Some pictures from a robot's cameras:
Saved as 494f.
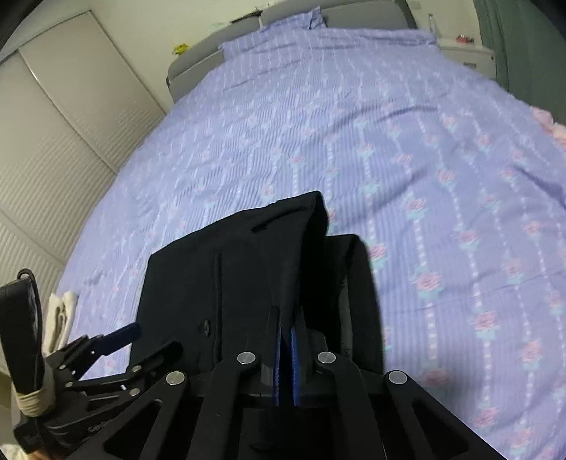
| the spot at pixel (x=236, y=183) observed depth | 37.5 cm. |
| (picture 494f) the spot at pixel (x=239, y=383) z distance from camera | 6.2 cm. |
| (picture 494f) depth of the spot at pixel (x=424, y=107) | 31.3 cm. |
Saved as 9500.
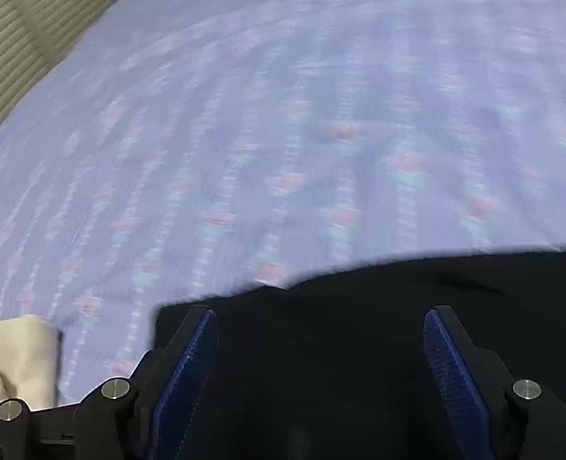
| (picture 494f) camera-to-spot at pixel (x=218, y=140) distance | 52.3 cm. |
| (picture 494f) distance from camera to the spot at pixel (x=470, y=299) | 14.4 cm. |
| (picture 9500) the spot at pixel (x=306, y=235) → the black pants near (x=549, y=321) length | 17.2 cm. |
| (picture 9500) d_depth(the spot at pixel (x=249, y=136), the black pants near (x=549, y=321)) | 17.6 cm. |
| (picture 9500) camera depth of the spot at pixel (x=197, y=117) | 40.5 cm. |
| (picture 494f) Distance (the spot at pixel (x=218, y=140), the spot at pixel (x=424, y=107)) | 45.4 cm. |
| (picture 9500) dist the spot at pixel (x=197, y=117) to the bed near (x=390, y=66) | 21.1 cm. |
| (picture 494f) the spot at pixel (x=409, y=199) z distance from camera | 22.9 cm. |
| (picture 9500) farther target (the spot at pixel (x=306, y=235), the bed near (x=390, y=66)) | The bed near (x=390, y=66). |
